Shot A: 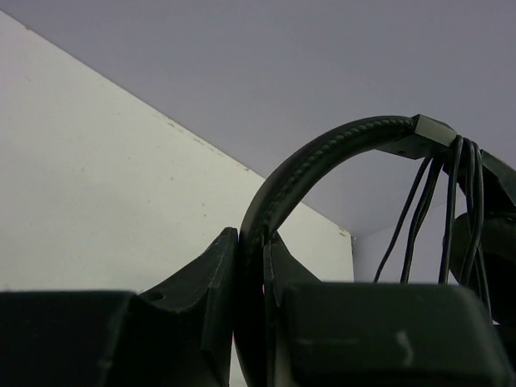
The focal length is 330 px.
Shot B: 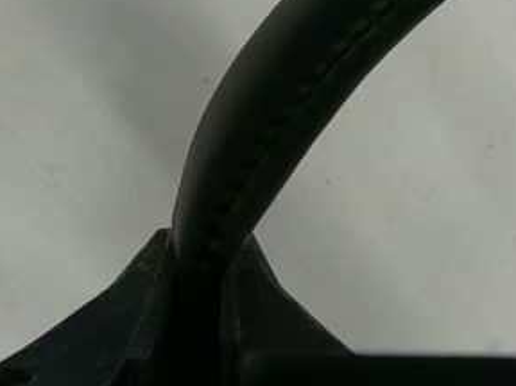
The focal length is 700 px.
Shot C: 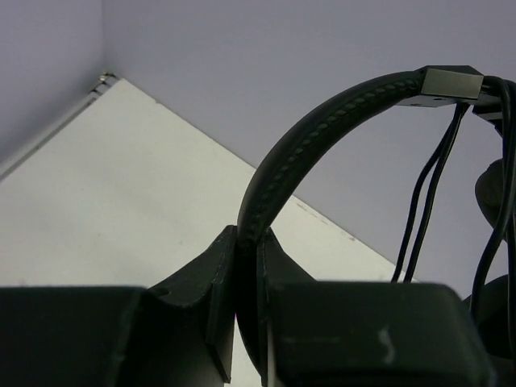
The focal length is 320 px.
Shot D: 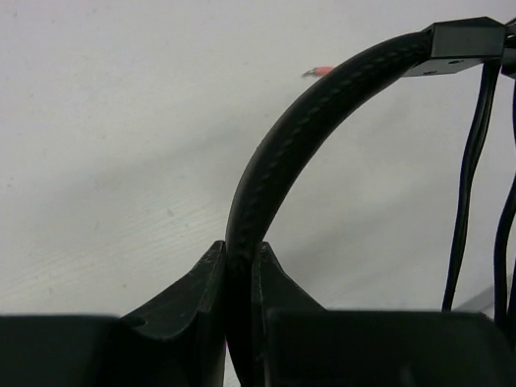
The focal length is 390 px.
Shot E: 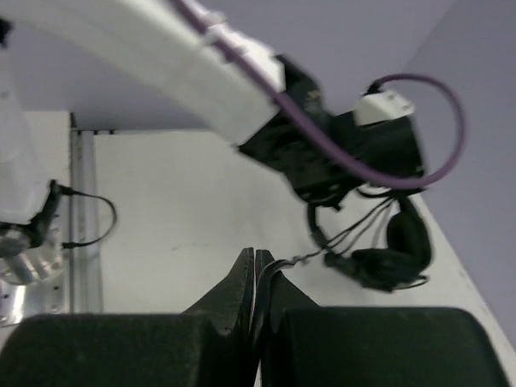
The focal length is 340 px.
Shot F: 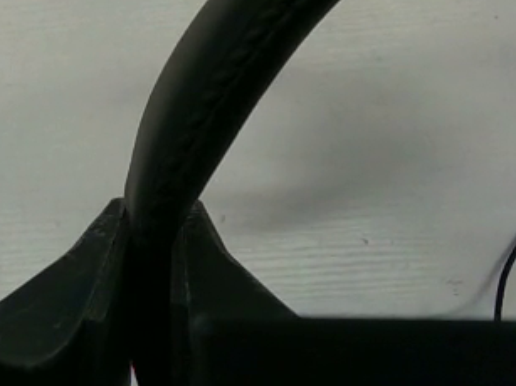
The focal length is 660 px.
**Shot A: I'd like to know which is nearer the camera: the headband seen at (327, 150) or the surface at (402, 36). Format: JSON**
{"result": "headband seen at (327, 150)"}

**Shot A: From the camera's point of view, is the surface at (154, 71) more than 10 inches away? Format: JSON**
{"result": true}

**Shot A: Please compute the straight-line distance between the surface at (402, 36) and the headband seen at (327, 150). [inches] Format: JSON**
{"result_in": 22.8}

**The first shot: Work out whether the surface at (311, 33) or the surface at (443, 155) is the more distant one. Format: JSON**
{"result": "surface at (311, 33)"}

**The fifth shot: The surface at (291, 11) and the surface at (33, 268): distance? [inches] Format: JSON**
{"result_in": 23.0}

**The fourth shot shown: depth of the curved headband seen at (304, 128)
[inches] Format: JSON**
{"result_in": 4.4}

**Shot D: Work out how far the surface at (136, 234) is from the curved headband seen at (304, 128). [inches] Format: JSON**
{"result_in": 11.0}

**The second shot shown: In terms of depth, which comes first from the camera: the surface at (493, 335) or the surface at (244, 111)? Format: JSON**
{"result": "surface at (244, 111)"}

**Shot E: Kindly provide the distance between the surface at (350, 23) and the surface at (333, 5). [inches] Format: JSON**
{"result_in": 2.7}

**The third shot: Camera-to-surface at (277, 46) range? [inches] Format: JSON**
{"result_in": 19.2}

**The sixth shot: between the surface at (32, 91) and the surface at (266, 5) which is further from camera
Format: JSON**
{"result": "surface at (32, 91)"}

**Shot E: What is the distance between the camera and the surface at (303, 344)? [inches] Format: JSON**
{"result_in": 1.3}

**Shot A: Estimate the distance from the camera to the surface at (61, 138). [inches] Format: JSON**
{"result_in": 23.4}

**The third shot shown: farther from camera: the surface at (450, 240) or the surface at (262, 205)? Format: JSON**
{"result": "surface at (450, 240)"}

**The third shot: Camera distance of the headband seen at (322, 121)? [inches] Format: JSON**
{"result_in": 4.4}

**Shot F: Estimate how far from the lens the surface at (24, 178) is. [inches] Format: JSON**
{"result_in": 12.8}

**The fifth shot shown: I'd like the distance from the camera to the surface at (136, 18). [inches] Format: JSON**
{"result_in": 7.5}

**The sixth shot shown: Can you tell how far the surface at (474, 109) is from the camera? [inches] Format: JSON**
{"result_in": 13.9}

